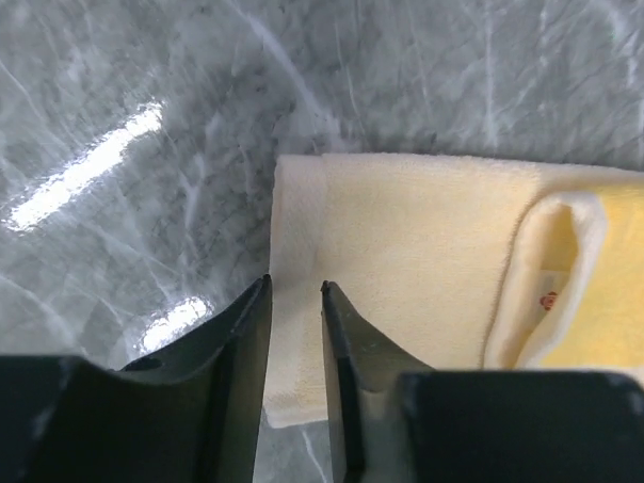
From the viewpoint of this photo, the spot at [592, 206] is 162 mm away.
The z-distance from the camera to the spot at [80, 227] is 142 mm.
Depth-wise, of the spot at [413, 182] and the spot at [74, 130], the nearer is the spot at [74, 130].
